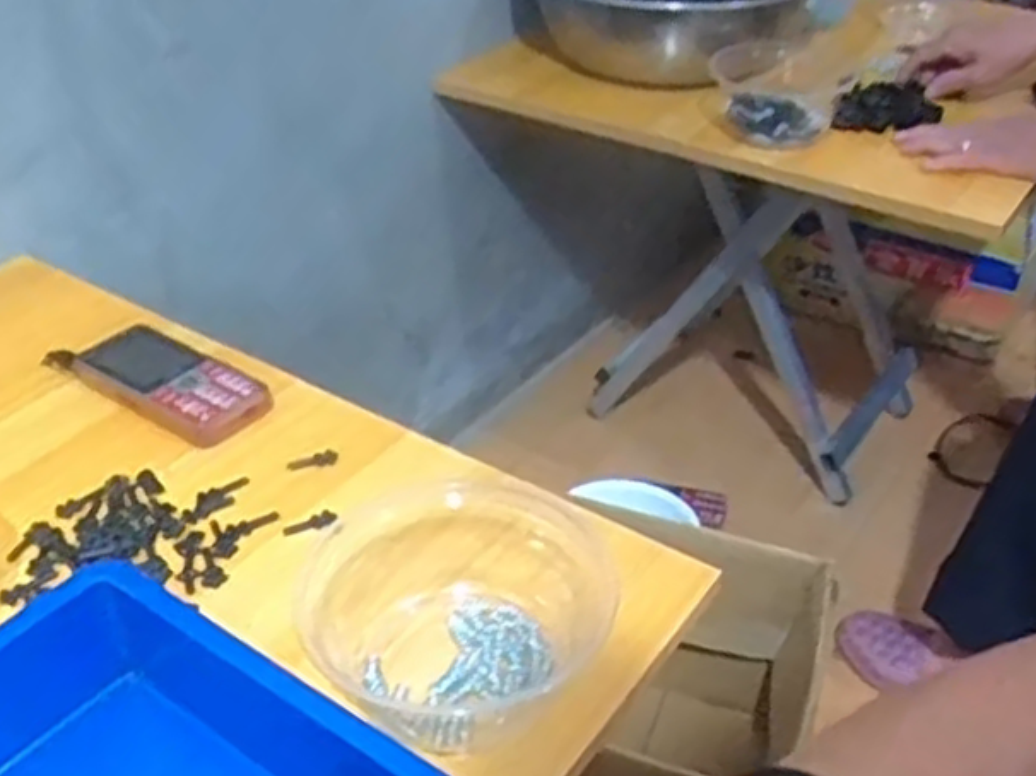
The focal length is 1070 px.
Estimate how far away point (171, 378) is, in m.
0.670
